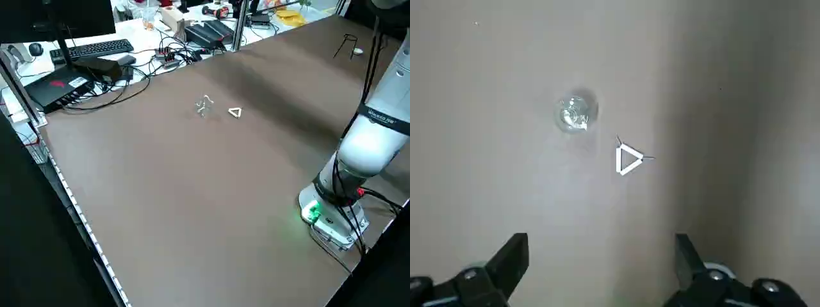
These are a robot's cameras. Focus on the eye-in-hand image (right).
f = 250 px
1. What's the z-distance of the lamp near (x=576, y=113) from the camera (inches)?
21.9 in
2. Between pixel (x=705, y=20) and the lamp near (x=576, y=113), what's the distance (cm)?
33.3 cm
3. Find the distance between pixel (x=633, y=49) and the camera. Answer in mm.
526 mm
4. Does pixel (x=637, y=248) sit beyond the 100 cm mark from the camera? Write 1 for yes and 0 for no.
0
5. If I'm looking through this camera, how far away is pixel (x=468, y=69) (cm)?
54.7 cm
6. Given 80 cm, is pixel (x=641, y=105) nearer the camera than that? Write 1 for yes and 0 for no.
1
